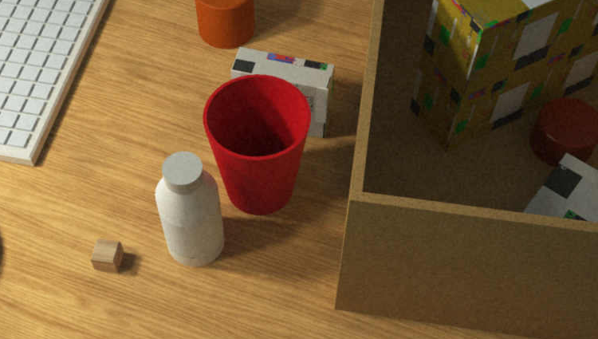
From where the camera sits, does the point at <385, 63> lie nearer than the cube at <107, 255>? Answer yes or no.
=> No.
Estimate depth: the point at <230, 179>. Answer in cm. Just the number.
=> 63.2
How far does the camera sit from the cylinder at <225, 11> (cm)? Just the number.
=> 74.3
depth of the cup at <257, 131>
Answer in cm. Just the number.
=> 68.0
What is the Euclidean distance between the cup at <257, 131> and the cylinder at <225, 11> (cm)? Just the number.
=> 13.9
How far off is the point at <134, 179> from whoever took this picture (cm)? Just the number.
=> 69.8
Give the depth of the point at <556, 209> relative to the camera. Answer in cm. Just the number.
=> 65.3
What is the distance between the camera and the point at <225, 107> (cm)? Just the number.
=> 64.0
